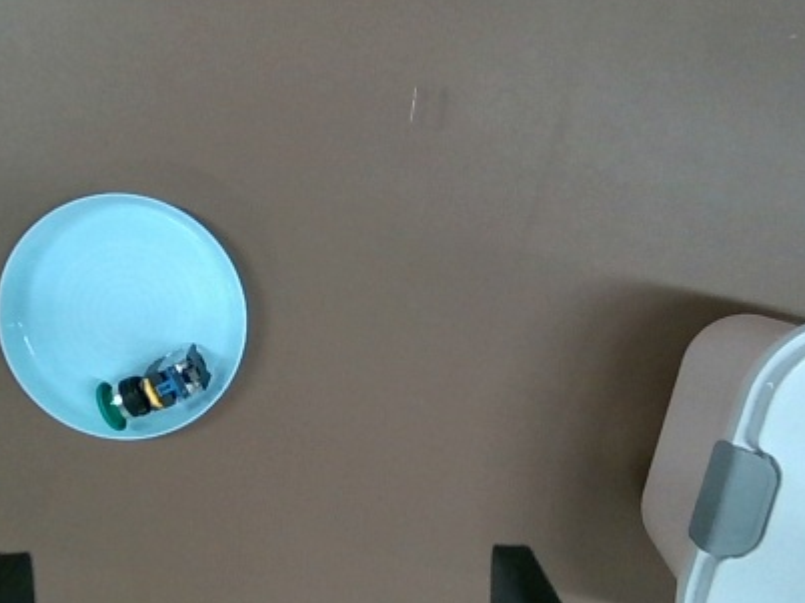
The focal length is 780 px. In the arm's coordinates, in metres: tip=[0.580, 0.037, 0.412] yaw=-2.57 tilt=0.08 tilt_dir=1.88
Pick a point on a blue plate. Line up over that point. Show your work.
Blue plate: at (117, 281)
Going straight down, the gripper lands at: (314, 262)
Gap right in the image ≈ -0.149 m
Gap up in the image ≈ -0.011 m
Image right, in the arm's axes = (cos(yaw), sin(yaw)) = (cos(-2.57), sin(-2.57)) = (-0.841, -0.541)
Image up, in the arm's axes = (-sin(yaw), cos(yaw)) = (0.541, -0.841)
Move = gap right × image right + gap up × image up = -0.149 × (-0.841, -0.541) + (-0.011) × (0.541, -0.841) = (0.119, 0.090) m
New position = tip + move = (0.580, 0.037) + (0.119, 0.090) = (0.699, 0.127) m
Length of the move = √(0.119² + 0.090²) = 0.149 m
Lined up before the move (within 0.02 m)? 0.149 ≥ 0.02, so no
